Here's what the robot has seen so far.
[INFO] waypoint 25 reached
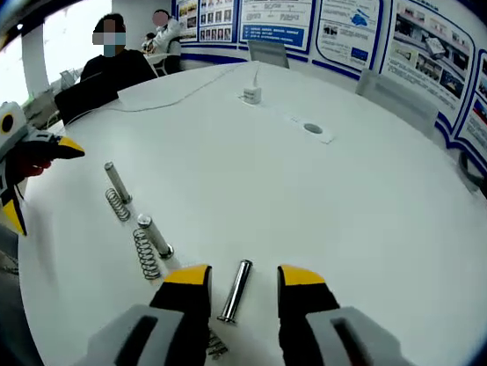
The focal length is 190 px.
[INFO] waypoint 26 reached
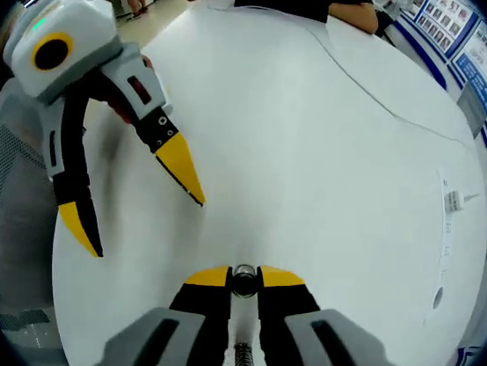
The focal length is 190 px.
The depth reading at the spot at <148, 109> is 10 cm.
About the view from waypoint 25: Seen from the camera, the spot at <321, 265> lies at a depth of 16 cm.
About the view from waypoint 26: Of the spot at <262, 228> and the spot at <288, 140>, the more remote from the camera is the spot at <288, 140>.
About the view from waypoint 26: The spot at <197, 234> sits 15 cm from the camera.
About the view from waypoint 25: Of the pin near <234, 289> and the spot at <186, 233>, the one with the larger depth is the spot at <186, 233>.
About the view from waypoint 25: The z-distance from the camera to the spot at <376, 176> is 26 cm.
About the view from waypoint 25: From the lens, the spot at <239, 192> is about 22 cm away.
